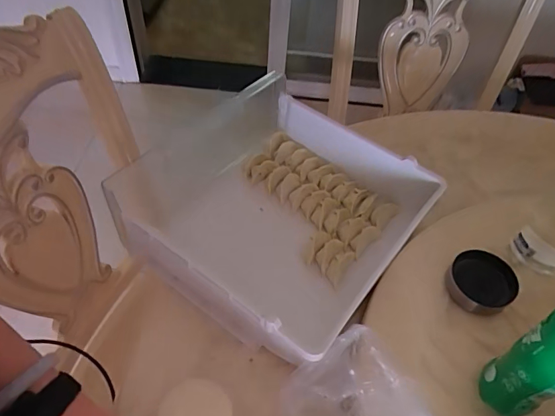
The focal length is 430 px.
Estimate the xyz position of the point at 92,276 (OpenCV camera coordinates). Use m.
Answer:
(-0.346, 0.127, 0.790)

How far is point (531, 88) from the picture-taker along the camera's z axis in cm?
182.5

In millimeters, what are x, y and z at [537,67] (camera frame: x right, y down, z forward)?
(1056, -570, 1737)

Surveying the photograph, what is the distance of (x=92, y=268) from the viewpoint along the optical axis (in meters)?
0.79

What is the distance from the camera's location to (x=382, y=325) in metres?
0.55

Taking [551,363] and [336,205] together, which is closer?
[551,363]

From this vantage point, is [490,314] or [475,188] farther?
[475,188]

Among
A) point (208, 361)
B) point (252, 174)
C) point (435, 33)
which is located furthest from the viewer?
point (435, 33)

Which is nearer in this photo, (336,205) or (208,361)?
(208,361)

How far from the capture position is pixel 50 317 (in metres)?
0.71

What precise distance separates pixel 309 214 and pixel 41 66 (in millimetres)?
448

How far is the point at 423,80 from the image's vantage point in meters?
1.15

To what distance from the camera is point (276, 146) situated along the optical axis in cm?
81.2

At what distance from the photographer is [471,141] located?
0.86m

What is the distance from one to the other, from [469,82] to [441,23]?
0.18 metres

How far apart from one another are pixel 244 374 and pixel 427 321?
25.0 centimetres

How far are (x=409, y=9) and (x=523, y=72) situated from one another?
1.00m

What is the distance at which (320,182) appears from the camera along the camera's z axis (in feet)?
2.43

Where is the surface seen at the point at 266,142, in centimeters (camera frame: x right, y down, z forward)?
(-2.1, -12.6, 81.8)

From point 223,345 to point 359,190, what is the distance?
341 mm

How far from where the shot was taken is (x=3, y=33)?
22.39 inches

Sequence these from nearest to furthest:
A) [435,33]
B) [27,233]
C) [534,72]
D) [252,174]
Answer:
[27,233]
[252,174]
[435,33]
[534,72]

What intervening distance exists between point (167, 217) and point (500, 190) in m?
0.59
